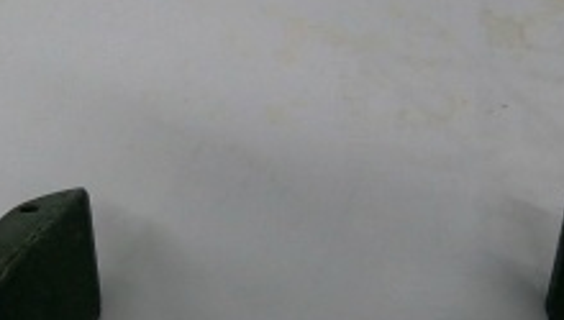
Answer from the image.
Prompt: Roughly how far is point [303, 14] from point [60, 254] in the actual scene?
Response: 0.088 metres

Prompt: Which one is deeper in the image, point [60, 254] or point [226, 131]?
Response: point [226, 131]

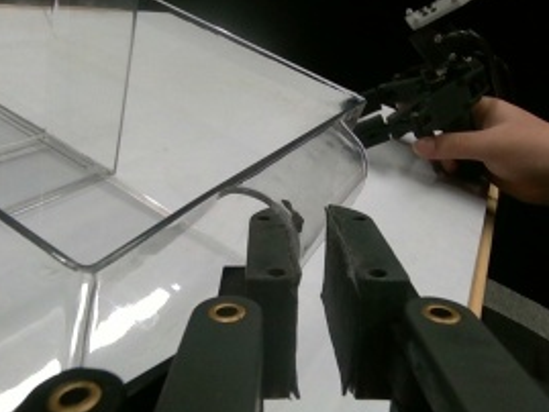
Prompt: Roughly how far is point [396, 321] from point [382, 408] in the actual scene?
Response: 0.123 metres

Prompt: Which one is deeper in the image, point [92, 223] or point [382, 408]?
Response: point [92, 223]

